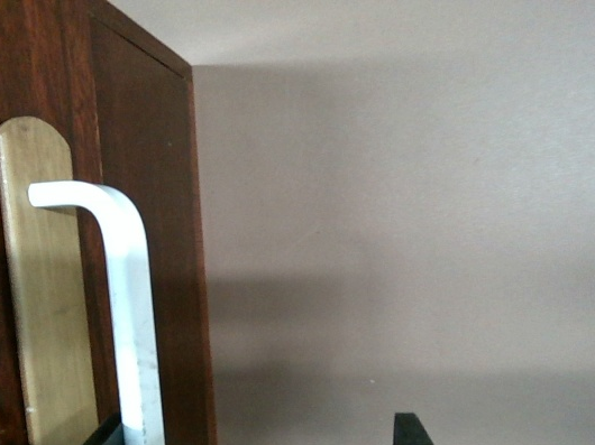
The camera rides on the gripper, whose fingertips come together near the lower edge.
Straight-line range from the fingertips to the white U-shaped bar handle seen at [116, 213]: 3.8 inches.
